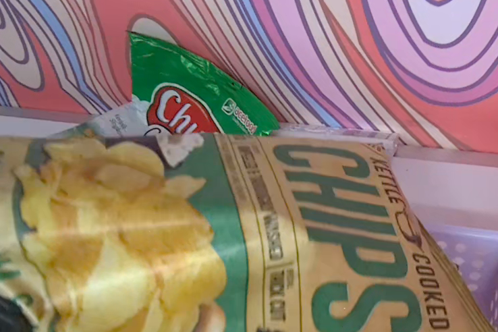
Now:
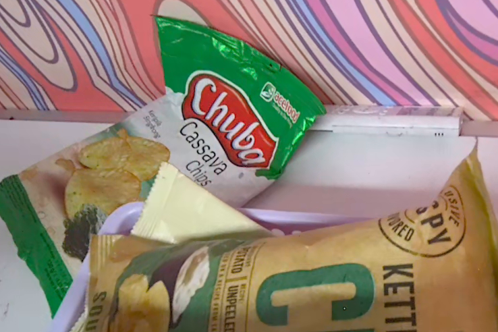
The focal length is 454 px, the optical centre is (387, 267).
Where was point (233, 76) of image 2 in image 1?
[198, 90]
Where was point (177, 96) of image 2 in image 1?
[143, 104]
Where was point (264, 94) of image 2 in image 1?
[225, 108]
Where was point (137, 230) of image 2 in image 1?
hidden
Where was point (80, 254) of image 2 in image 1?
hidden
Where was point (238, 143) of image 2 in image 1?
hidden
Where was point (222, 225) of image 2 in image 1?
hidden
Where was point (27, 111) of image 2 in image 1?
out of view
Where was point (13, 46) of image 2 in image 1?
out of view
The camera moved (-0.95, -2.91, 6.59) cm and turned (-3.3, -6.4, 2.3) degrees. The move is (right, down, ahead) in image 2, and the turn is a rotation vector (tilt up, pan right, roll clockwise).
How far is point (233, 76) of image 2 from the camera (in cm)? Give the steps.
Match in image 1: (198, 90)
Lens distortion: small, but non-square pixels can throw off triangulation
Depth: about 43.7 cm
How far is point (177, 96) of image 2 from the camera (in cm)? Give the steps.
Match in image 1: (143, 104)
Lens distortion: small, but non-square pixels can throw off triangulation
Depth: about 47.3 cm
